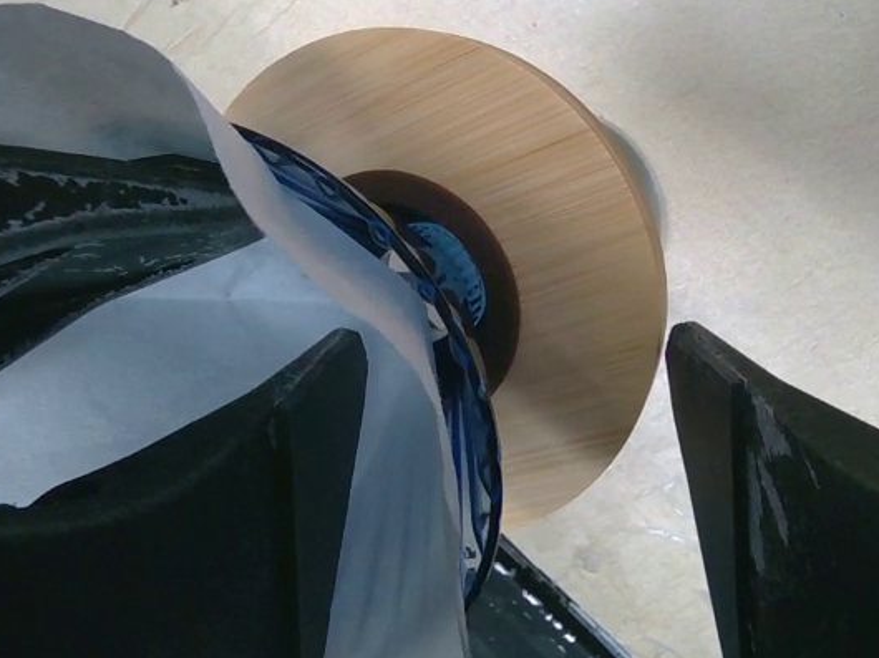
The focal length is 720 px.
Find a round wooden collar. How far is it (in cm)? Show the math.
Location: (418, 103)
Endpoints: (356, 32), (627, 433)
Size in pixels = sqrt((627 - 356)^2 + (433 - 32)^2) = 484 px
True size ≈ 10.2 cm
Depth = focal length * true size / size in pixels = 720 * 10.2 / 484 = 15.2 cm
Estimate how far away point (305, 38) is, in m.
0.31
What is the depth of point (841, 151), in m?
0.25
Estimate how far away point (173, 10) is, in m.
0.33
